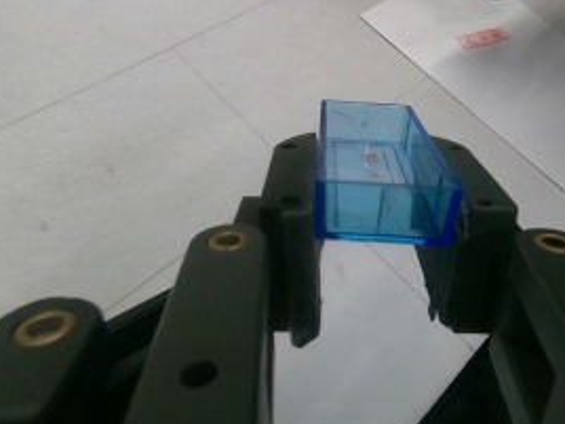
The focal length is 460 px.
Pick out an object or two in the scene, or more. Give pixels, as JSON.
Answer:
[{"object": "clear blue stamp cap", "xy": [380, 176]}]

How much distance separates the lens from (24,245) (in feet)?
0.595

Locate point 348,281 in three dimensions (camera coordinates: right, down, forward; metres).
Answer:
(0.028, 0.029, 0.187)

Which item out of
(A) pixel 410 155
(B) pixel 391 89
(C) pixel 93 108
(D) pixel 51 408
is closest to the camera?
(D) pixel 51 408

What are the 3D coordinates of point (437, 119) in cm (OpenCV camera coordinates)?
(8.1, -4.8, 23.1)

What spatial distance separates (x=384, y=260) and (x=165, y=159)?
0.341 ft

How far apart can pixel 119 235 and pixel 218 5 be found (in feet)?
0.456

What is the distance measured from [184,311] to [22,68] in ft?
0.656

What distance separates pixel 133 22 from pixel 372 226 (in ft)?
0.654

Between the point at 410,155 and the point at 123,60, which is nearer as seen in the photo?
the point at 410,155

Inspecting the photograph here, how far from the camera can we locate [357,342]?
176 mm

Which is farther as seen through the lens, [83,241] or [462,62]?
[462,62]

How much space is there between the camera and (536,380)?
0.071 metres

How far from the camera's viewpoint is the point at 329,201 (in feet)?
0.294

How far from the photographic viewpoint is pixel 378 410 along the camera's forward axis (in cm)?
16.5

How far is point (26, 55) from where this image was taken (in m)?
0.221

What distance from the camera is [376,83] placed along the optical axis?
23.8 centimetres

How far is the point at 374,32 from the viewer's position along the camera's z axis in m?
0.255
